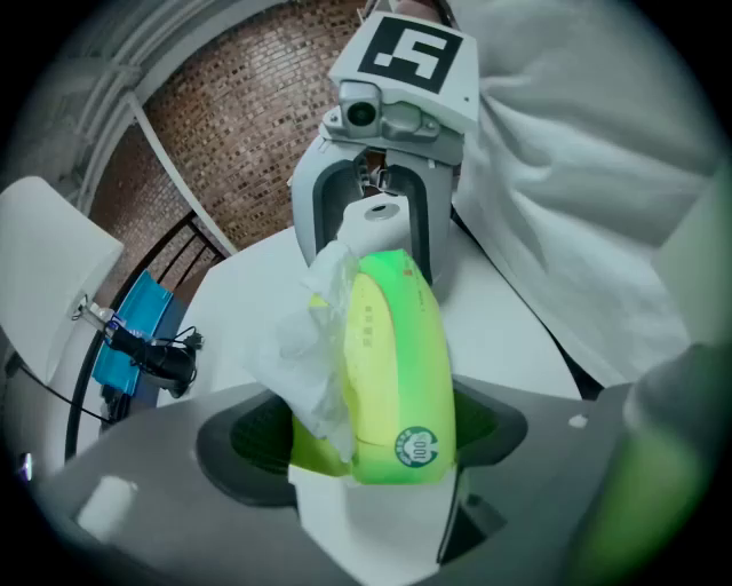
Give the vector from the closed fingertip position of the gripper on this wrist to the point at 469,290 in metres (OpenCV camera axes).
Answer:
(0.096, -0.055, 0.049)

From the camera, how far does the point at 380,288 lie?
10.6 cm

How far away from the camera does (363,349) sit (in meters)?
0.089

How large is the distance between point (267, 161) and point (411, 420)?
2.065 meters

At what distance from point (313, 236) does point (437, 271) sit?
93 millimetres

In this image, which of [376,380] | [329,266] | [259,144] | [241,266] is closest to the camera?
[376,380]

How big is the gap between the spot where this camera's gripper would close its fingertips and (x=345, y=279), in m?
0.065

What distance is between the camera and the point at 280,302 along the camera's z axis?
0.224 m

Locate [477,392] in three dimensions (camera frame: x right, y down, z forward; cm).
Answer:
(5.6, 5.1, 7.2)

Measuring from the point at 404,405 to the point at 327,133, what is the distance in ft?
0.552

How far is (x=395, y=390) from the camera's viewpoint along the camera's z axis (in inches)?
2.84

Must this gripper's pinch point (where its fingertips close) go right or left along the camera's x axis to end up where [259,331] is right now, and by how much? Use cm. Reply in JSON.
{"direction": "left", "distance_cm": 15.0}

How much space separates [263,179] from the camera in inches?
55.55

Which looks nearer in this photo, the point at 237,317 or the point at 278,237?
the point at 237,317

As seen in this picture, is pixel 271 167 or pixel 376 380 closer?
pixel 376 380

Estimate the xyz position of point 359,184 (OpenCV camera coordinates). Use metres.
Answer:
(-0.006, -0.096, 0.140)

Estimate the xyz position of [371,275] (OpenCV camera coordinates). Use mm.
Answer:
(3, -11, 114)

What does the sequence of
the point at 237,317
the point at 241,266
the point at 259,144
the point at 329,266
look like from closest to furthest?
the point at 329,266 < the point at 237,317 < the point at 241,266 < the point at 259,144

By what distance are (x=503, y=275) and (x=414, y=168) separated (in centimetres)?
14.3

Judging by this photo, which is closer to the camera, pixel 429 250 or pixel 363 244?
pixel 429 250

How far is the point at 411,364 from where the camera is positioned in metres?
0.080

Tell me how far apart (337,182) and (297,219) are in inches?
1.81

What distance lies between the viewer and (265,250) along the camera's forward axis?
13.67 inches

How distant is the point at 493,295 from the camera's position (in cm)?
14.8

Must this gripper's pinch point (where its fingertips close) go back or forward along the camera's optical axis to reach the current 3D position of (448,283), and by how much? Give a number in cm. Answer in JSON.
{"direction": "forward", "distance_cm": 6.1}

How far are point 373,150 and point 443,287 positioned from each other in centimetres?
13.9

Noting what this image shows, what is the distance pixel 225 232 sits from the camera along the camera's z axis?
5.498 ft
